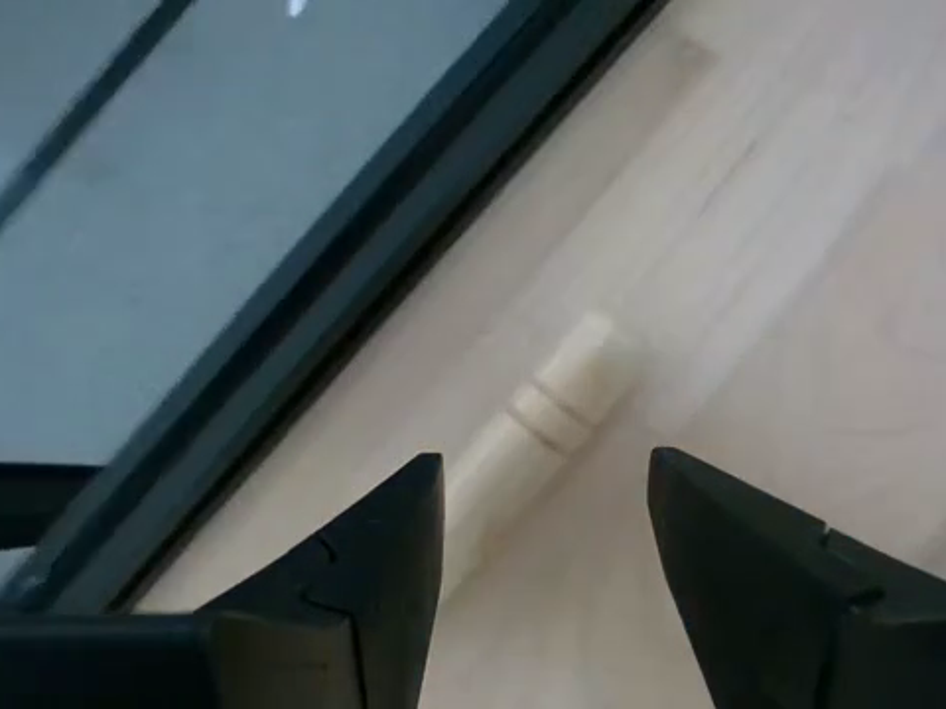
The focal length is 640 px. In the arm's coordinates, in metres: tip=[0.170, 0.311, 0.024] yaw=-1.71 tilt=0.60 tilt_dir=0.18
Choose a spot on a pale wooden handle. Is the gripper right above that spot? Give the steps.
Pale wooden handle: at (535, 426)
Where the gripper would land: (557, 477)
Gap right in the image: about -0.004 m
Gap up in the image: about 0.010 m
Image right, in the arm's axes = (cos(yaw), sin(yaw)) = (cos(-1.71), sin(-1.71)) = (-0.139, -0.990)
Image up, in the arm's axes = (-sin(yaw), cos(yaw)) = (0.990, -0.139)
Move = gap right * image right + gap up * image up = -0.004 * (-0.139, -0.990) + 0.010 * (0.990, -0.139) = (0.010, 0.003) m
Target = tip + move = (0.170, 0.311) + (0.010, 0.003) = (0.180, 0.314) m
Length of the move = sqrt(0.010^2 + 0.003^2) = 0.010 m
Lined up (within 0.02 m)? 0.010 < 0.02, so yes
